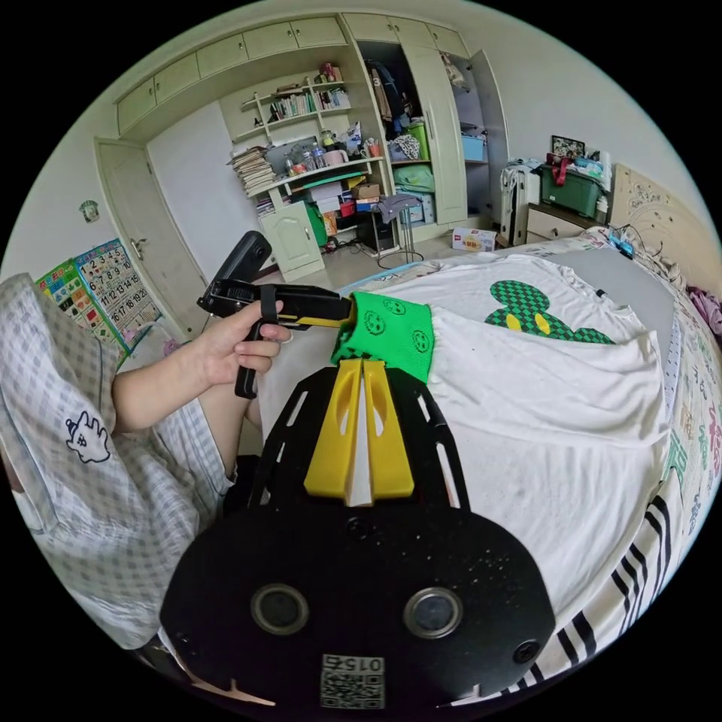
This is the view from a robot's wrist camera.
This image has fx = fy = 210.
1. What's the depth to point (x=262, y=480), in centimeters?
6.1 centimeters
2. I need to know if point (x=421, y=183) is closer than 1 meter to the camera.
nope
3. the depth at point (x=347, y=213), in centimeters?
213.2 centimeters
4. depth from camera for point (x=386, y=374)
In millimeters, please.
108 millimeters
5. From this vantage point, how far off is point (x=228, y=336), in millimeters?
192 millimeters
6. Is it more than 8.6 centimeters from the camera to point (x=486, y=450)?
yep
